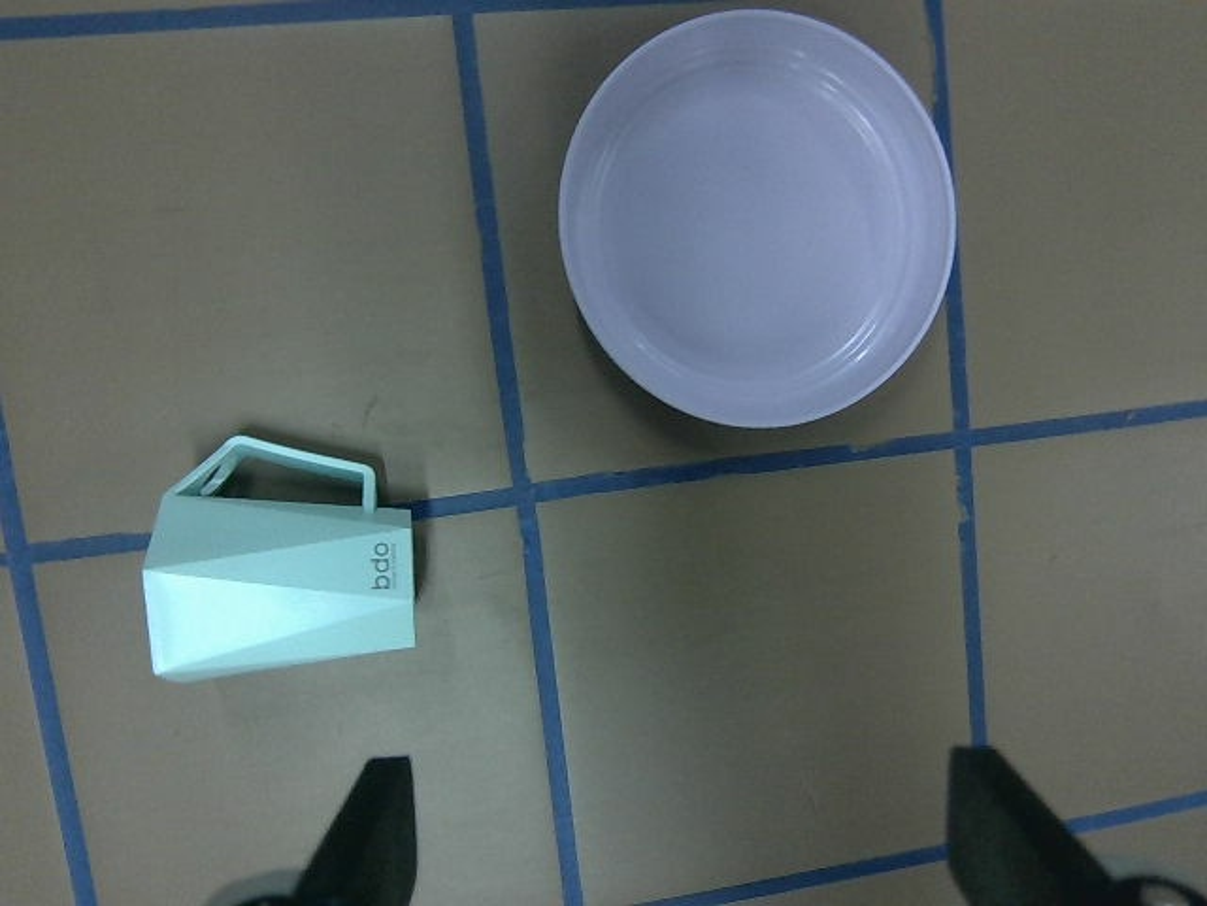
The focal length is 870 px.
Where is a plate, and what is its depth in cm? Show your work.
Location: (757, 206)
Opposite edges: (559, 218), (955, 218)
Apparent size = 955 - 559 = 396 px
True size ≈ 19.9 cm
Depth = focal length × true size / apparent size = 870 × 19.9 / 396 = 43.7 cm
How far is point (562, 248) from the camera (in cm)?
41.5
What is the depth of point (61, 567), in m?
0.422
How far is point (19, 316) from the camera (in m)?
0.407
